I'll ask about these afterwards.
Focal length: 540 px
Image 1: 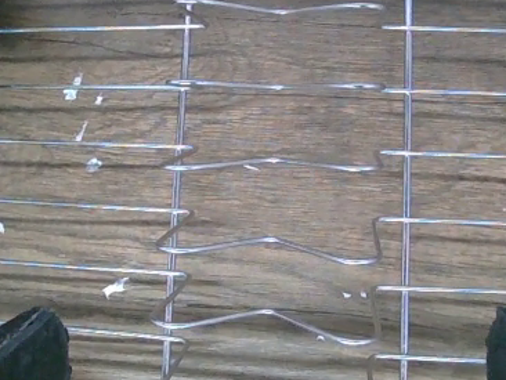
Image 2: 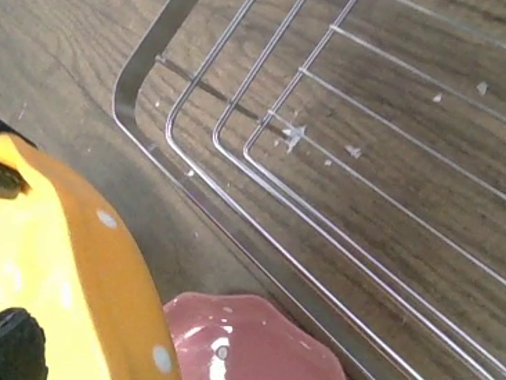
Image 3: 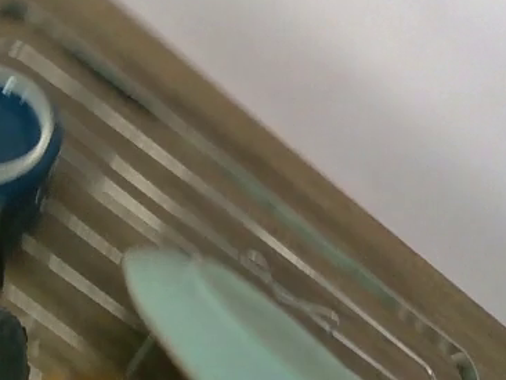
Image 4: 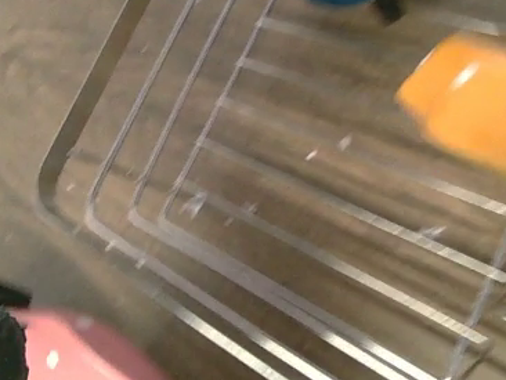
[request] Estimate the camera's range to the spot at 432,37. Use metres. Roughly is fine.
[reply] The camera's distance to the spot at 432,37 comes out to 0.32 meters.
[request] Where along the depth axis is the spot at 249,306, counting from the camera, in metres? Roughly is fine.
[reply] The camera sees the spot at 249,306 at a depth of 0.34 meters.
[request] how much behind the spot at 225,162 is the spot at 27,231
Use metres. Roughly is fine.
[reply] The spot at 27,231 is more remote from the camera than the spot at 225,162 by 0.08 meters.
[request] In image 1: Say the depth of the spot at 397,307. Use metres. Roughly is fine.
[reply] Looking through the camera, the spot at 397,307 is about 0.27 meters away.
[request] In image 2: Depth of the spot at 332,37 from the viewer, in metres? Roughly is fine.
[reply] Along the camera's viewing axis, the spot at 332,37 is 0.33 meters out.
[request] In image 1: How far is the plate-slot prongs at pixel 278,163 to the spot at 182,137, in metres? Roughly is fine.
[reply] The segment joining the plate-slot prongs at pixel 278,163 and the spot at 182,137 has a length of 0.05 meters.
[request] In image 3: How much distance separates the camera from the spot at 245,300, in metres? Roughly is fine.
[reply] From where the picture was taken, the spot at 245,300 is about 0.31 meters away.
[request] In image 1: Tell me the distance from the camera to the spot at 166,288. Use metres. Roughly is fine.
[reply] The scene depth at the spot at 166,288 is 0.29 meters.
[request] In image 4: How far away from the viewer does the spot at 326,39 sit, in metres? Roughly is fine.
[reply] Measured from the camera, the spot at 326,39 is 0.35 meters away.
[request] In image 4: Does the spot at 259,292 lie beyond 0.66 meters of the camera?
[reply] nope
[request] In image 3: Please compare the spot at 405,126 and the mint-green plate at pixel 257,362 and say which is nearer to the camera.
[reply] For the spot at 405,126 versus the mint-green plate at pixel 257,362, closer to the camera is the mint-green plate at pixel 257,362.
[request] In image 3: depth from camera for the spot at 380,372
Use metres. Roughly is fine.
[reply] From the look of it, the spot at 380,372 is 0.47 meters from the camera.
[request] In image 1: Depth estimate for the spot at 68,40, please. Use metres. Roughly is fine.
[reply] The spot at 68,40 appears at a camera distance of 0.31 meters.
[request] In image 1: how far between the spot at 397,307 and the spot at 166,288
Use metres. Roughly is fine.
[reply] From the spot at 397,307 to the spot at 166,288 it is 0.12 meters.
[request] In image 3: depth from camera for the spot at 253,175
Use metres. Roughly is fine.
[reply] The depth of the spot at 253,175 is 0.51 meters.
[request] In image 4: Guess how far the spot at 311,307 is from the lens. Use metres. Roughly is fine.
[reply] Along the camera's viewing axis, the spot at 311,307 is 0.32 meters out.
